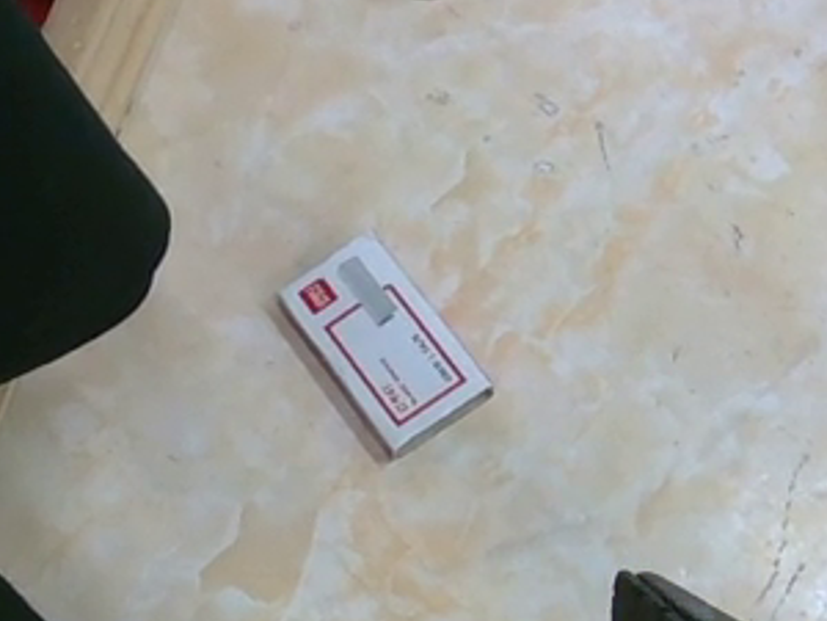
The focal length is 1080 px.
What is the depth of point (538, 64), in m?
0.386
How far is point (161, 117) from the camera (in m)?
0.395
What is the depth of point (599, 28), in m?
0.387
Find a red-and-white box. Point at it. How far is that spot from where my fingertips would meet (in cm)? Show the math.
Where the fingertips would meet: at (296, 604), depth ≈ 14.9 cm
Red-and-white box: at (359, 310), depth ≈ 35.1 cm
Ahead = object depth - fingertip depth = 35.1 - 14.9 = 20.2 cm
Right of the fingertips ≈ 2.2 cm
Down from the fingertips ≈ -7.0 cm
Straight-line distance = sqrt(ahead^2 + right^2 + down^2) = sqrt(20.2^2 + 2.2^2 + (-7.0)^2) = 21.5 cm
